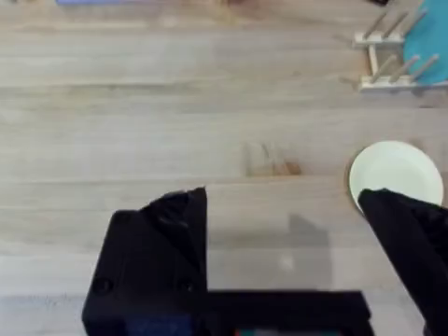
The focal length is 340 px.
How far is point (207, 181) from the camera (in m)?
0.43
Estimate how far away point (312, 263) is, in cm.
41.0
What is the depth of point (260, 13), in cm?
49.8
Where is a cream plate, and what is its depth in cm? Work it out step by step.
Position in the image: (396, 173)
Edge pixels: (348, 179), (437, 170)
Span in pixels = sqrt((437 - 348)^2 + (179 - 170)^2) = 89 px
True span ≈ 11.4 cm
Depth = focal length * true span / span in pixels = 340 * 11.4 / 89 = 43.6 cm
